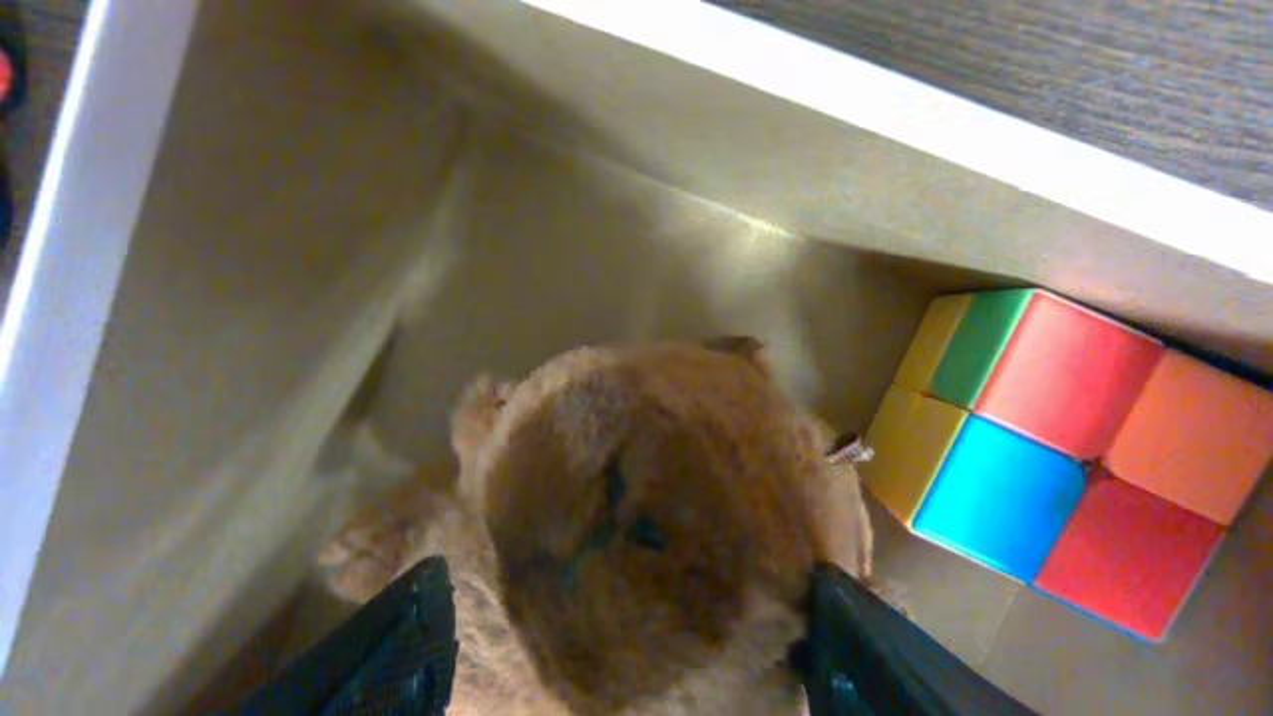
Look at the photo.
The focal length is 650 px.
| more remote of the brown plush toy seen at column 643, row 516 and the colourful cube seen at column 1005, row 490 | the colourful cube |
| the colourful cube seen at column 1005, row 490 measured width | 2.4 centimetres |
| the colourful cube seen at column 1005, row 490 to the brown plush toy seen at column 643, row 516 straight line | 7.1 centimetres |
